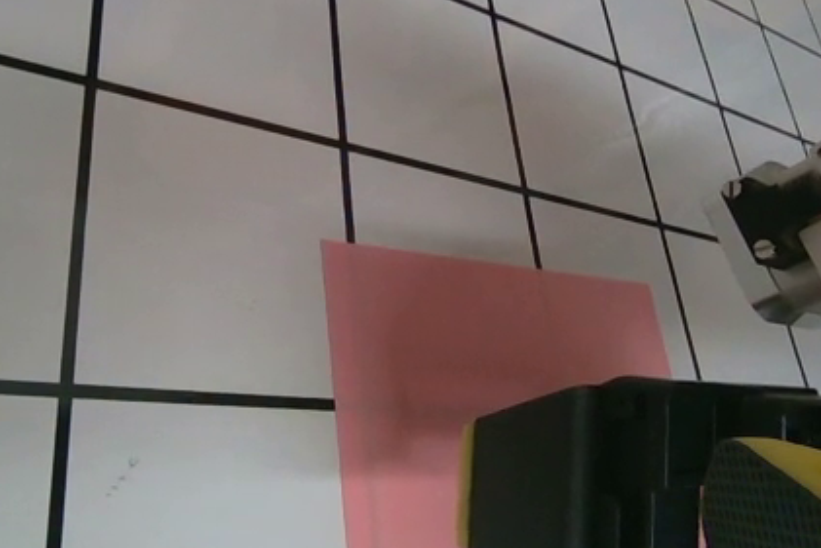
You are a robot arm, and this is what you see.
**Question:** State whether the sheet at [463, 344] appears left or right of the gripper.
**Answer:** right

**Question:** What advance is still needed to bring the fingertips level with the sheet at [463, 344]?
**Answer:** 17.1 centimeters

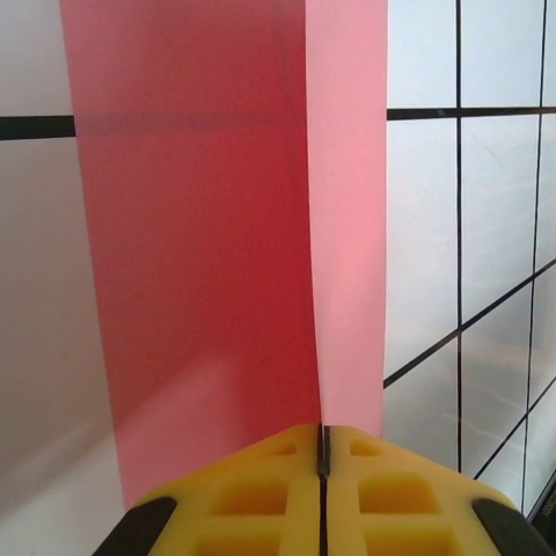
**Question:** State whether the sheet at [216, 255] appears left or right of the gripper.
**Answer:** left

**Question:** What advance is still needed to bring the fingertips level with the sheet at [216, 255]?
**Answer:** 3.7 centimeters

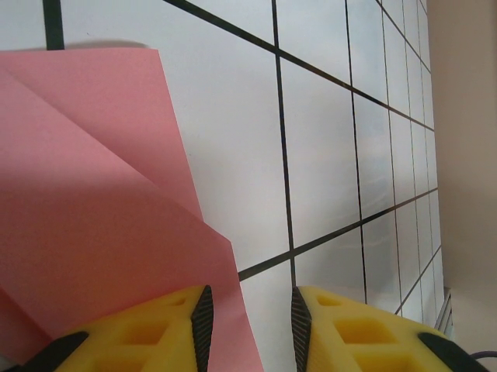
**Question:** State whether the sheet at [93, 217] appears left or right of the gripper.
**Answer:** left

